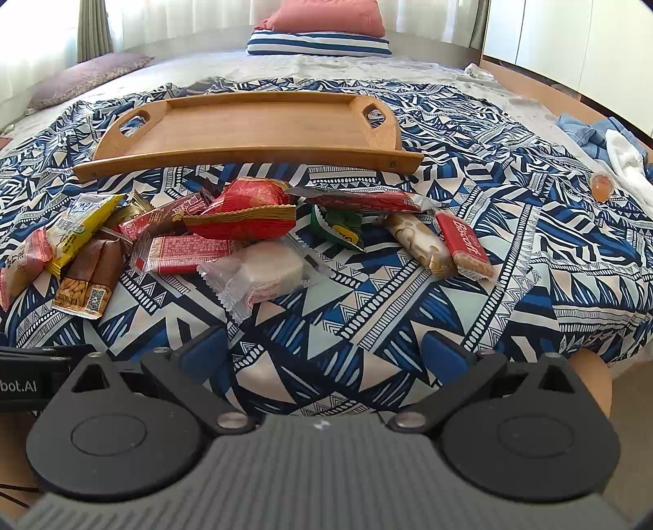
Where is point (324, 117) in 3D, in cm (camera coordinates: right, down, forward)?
(0.2, -19.6, 38.8)

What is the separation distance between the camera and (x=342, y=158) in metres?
0.270

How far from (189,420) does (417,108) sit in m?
0.556

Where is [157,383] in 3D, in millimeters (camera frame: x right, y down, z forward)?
(-44, 33, 67)

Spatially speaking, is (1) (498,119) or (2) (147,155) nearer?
(2) (147,155)

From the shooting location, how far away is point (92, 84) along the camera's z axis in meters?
0.900

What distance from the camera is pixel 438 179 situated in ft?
0.902

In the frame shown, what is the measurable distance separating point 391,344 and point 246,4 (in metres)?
1.784

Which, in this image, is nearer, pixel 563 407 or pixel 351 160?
pixel 563 407

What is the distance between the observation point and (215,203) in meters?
0.167

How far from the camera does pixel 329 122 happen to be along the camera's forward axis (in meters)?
0.372

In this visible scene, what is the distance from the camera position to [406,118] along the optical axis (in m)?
0.424

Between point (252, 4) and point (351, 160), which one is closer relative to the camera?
point (351, 160)

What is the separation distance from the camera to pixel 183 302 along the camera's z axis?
0.157 metres

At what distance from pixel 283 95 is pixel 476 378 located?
479 millimetres

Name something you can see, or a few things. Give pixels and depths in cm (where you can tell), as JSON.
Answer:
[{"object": "green packet", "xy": [343, 228], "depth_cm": 19.3}, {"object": "clear white packet", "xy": [261, 273]}, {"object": "small orange jelly cup", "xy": [602, 186]}, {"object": "empty wooden tray", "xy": [261, 122], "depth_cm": 36.6}, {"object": "red Biscoff packet", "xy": [463, 244], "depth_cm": 18.2}, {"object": "red bag", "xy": [244, 212], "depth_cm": 15.6}]

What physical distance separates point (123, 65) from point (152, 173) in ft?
4.929

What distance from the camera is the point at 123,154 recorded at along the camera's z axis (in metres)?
0.292
